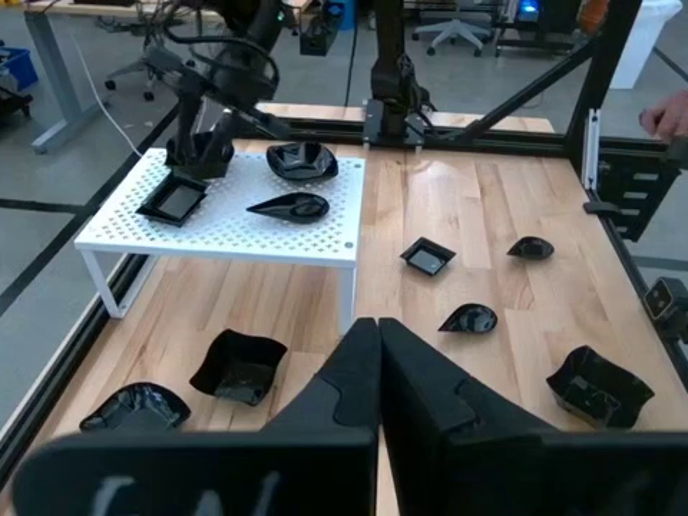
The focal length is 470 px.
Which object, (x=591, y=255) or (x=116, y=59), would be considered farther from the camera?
(x=116, y=59)

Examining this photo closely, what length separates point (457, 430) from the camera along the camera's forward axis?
0.059 m

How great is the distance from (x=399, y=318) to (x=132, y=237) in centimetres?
34.2

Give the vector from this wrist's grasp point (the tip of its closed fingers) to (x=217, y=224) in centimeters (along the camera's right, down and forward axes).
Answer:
(-15.5, -5.9, 42.6)

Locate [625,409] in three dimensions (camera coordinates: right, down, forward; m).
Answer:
(0.299, 0.161, 0.491)

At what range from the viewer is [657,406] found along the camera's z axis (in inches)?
20.65

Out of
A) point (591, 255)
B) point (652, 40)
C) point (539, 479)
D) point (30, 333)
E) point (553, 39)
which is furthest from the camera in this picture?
point (553, 39)

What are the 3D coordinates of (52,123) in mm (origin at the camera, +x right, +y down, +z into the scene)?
(-1769, -813, 2773)

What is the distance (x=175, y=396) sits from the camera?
49.2 cm

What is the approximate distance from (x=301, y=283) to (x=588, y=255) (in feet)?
1.456

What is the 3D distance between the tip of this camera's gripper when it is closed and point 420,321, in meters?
0.515

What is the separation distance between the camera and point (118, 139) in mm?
2658

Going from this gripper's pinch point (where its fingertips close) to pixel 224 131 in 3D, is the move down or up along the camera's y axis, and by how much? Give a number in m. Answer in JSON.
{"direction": "up", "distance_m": 0.168}

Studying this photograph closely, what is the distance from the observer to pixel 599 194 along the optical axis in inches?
37.93

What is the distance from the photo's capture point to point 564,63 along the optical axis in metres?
0.845

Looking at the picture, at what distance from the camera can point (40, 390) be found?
1.659 feet

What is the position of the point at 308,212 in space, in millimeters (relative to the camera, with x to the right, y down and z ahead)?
(-41, -52, 535)

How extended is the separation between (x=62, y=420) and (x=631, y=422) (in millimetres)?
606

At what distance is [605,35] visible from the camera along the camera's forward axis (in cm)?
79.7

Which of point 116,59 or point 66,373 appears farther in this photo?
point 116,59

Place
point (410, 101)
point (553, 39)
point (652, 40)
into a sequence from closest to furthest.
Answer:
point (410, 101)
point (652, 40)
point (553, 39)

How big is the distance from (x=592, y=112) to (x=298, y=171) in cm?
61.9

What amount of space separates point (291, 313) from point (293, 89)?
2.806 meters

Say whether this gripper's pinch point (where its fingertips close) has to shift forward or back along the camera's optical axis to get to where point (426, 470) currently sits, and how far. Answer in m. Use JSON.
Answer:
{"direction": "back", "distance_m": 0.042}

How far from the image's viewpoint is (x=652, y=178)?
93.9cm

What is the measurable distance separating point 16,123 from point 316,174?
3065mm
